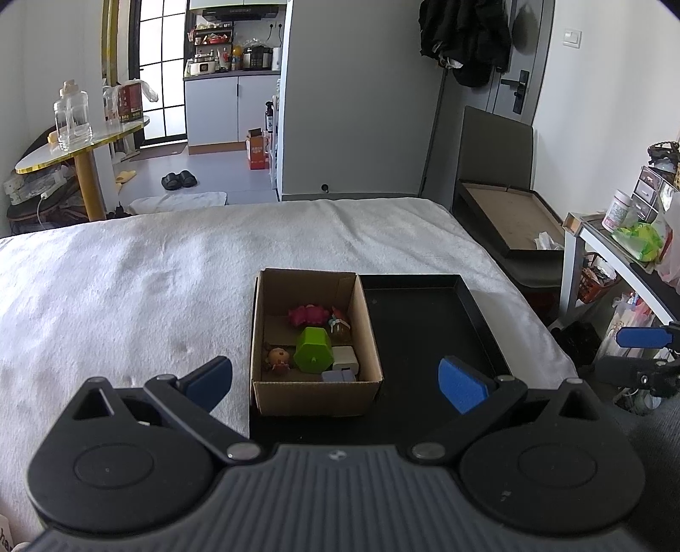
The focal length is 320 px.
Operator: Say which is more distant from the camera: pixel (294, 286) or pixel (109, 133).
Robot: pixel (109, 133)
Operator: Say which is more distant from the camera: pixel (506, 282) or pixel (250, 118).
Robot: pixel (250, 118)
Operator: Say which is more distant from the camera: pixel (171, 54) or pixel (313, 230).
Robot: pixel (171, 54)
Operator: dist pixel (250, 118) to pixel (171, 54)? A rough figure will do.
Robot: 1.12 m
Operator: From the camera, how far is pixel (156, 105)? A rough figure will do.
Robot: 2.31 m
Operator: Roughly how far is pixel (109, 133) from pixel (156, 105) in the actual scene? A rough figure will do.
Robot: 2.33 m
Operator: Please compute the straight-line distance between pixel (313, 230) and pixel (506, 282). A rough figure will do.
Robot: 0.45 m
